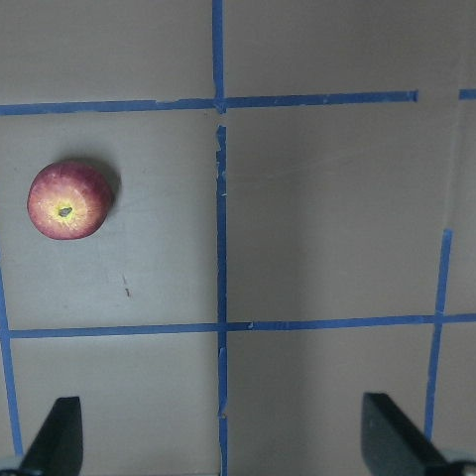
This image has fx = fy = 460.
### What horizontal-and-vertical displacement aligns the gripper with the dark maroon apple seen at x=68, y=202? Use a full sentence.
For the TCP to aim directly at the dark maroon apple seen at x=68, y=202, the required in-plane correction is 116 millimetres to the left and 62 millimetres up.

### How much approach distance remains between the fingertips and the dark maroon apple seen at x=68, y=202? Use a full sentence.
For the fingertips to be even with the dark maroon apple seen at x=68, y=202, the arm must advance 257 millimetres.

